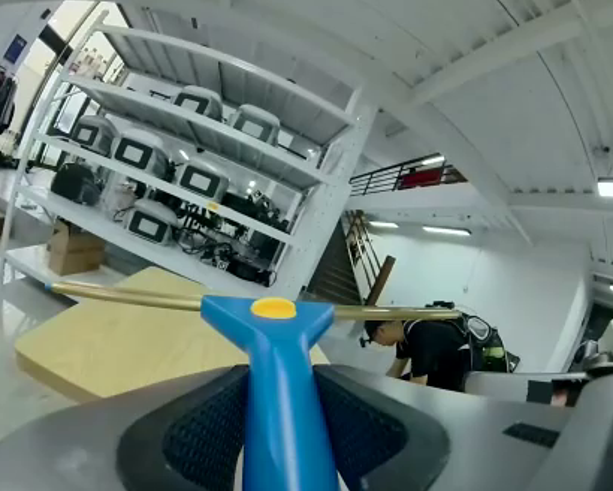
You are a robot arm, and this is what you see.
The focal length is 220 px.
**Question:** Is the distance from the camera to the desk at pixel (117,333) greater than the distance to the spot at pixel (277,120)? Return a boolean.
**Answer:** False

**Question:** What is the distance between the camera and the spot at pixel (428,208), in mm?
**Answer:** 4476 millimetres.

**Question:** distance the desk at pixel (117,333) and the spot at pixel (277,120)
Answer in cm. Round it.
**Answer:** 140 centimetres.

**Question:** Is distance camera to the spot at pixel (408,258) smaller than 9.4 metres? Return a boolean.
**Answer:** True

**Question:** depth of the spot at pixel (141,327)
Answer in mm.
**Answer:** 360 millimetres.

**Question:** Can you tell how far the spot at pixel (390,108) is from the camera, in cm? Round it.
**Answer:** 206 centimetres.

